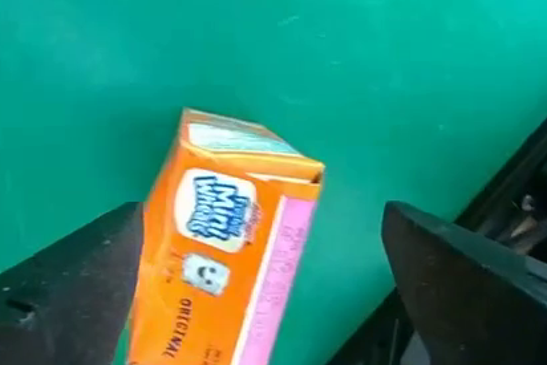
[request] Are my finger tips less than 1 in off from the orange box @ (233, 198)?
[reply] yes
